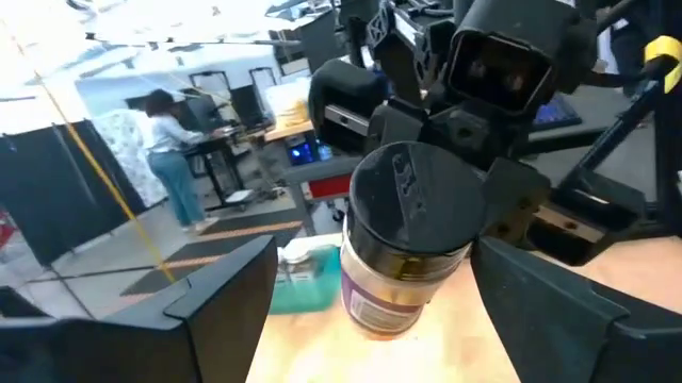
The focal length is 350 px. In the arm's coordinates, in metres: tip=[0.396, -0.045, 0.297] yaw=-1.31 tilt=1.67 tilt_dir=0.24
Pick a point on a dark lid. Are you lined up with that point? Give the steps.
Dark lid: at (418, 203)
Going straight down, the gripper lands at: (375, 254)
Gap right in the image ≈ 0.016 m
Gap up in the image ≈ -0.002 m
Image right, in the arm's axes = (cos(yaw), sin(yaw)) = (cos(-1.31), sin(-1.31)) = (0.258, -0.966)
Image up, in the arm's axes = (-sin(yaw), cos(yaw)) = (0.966, 0.258)
Move = gap right * image right + gap up * image up = 0.016 * (0.258, -0.966) + (-0.002) * (0.966, 0.258) = (0.002, -0.016) m
Target = tip + move = (0.396, -0.045) + (0.002, -0.016) = (0.398, -0.061) m
Length of the move = sqrt(0.002^2 + (-0.016)^2) = 0.016 m
Lined up (within 0.02 m)? 0.016 < 0.02, so yes
